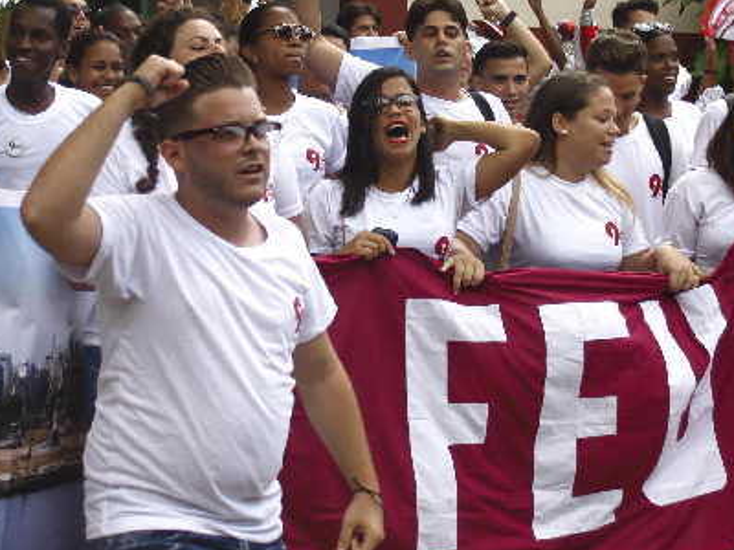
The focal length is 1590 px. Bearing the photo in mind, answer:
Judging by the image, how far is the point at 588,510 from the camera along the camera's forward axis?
5.52 metres

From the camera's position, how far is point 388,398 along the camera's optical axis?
5.29 m

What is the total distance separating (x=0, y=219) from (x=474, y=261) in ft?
5.60

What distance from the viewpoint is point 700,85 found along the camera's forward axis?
12.1 metres

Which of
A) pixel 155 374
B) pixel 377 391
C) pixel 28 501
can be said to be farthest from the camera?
pixel 377 391

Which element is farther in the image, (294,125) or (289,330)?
(294,125)

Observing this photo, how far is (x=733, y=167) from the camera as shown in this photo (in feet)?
18.8

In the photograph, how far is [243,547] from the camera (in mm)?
3513

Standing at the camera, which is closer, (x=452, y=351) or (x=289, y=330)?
(x=289, y=330)

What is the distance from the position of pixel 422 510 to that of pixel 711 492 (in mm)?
1137

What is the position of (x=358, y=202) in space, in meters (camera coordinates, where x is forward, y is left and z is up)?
(5.42, 0.03, 0.25)

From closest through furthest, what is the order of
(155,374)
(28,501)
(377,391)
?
(155,374) < (28,501) < (377,391)

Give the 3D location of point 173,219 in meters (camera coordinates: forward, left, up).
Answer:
(3.56, 0.43, 0.12)

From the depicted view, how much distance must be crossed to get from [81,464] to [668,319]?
228cm

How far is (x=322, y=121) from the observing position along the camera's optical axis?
6.08 metres

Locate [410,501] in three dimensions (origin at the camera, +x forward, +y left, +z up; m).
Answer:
(5.26, -0.14, -0.75)

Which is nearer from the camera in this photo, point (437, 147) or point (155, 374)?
point (155, 374)

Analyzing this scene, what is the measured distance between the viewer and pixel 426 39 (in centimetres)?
664

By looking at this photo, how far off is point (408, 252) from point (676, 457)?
1.27 m

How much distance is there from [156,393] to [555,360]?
2.30 m

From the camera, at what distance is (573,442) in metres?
5.50

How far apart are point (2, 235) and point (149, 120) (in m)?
0.57

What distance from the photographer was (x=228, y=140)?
3.56 m
